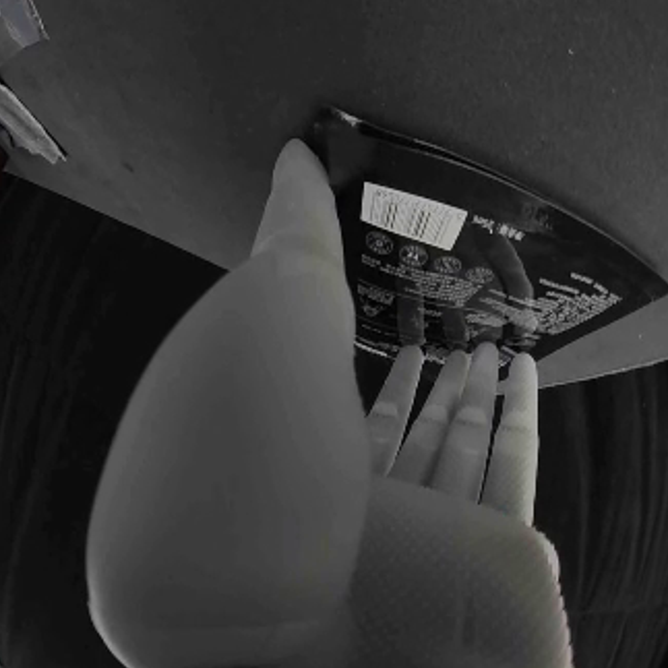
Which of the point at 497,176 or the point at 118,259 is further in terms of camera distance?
the point at 118,259

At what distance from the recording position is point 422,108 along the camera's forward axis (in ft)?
0.249

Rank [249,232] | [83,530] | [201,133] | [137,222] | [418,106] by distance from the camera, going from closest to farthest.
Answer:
[418,106] → [201,133] → [249,232] → [137,222] → [83,530]

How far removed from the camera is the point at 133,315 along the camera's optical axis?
0.604 m

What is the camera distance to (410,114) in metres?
0.079

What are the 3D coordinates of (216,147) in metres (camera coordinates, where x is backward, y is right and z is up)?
(-0.130, -0.062, 0.081)

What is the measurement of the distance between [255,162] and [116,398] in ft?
2.280

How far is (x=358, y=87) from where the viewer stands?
0.078 metres

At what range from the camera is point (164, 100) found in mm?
106

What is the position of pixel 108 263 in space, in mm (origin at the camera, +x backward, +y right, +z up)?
(-626, -636, 163)

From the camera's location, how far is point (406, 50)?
62 mm

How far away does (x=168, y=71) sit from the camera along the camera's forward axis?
9.0 cm

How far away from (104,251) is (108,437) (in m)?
0.427

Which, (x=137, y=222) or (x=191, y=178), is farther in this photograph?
(x=137, y=222)

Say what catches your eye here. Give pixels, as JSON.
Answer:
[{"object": "packet", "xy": [499, 263]}]

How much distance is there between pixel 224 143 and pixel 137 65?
0.183 ft

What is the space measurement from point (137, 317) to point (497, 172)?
0.762 m

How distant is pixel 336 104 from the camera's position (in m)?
0.087
